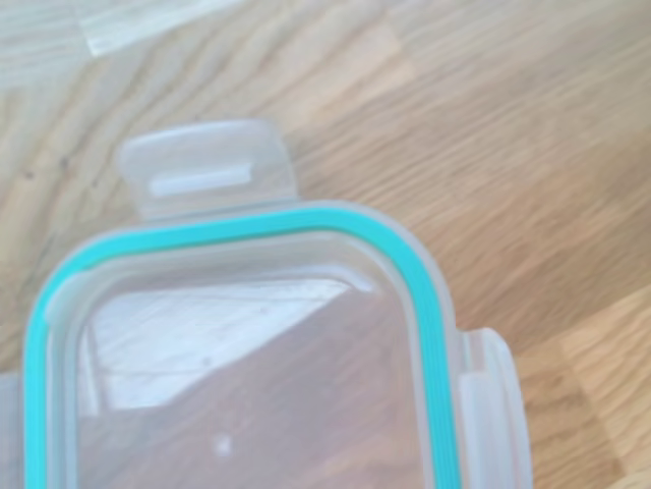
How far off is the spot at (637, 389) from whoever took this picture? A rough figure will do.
8 in or so.
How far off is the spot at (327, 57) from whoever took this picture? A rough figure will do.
9 in or so.
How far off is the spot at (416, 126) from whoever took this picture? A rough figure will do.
9 in or so.
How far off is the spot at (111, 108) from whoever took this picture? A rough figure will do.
8 in or so.
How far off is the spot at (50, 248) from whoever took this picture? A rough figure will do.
8 in or so.
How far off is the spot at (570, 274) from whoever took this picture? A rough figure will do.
8 in or so.
